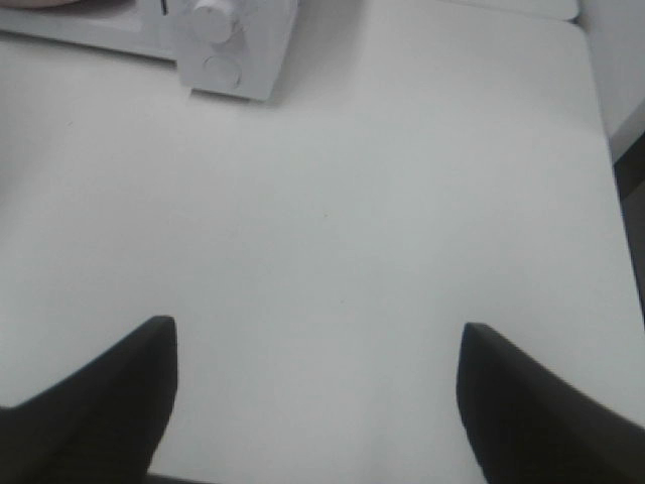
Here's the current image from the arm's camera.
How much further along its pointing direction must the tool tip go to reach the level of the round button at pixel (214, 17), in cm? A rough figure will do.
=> Something like 35 cm.
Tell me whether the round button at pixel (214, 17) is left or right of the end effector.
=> Confirmed: left.
